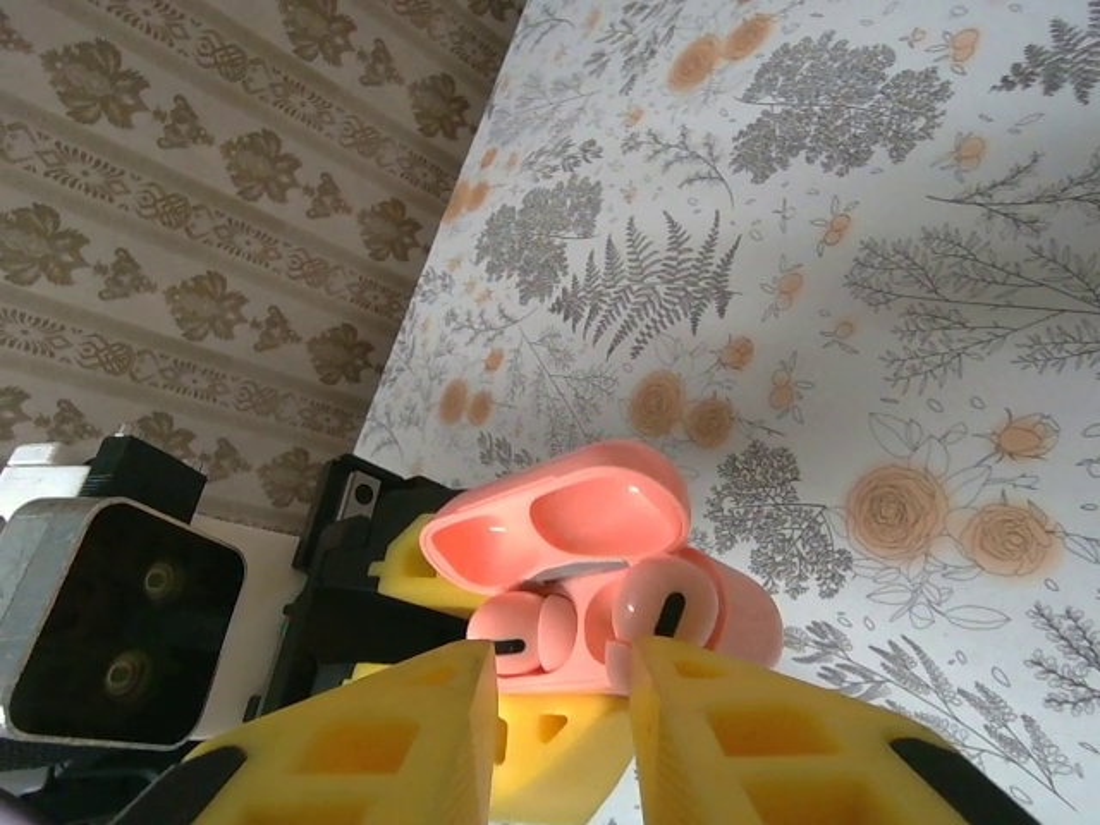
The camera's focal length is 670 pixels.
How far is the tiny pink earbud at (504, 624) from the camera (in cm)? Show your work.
Real size ≈ 1.5 cm
Opposite edges: (501, 674), (507, 592)
Size in the image = sqrt((507 - 501)^2 + (674 - 592)^2) = 82 px
Distance from the camera = focal length * real size / size in the image = 670 * 1.5 / 82 = 12.3 cm
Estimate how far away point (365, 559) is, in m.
0.16
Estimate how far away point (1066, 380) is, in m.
0.24
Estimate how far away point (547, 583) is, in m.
0.13
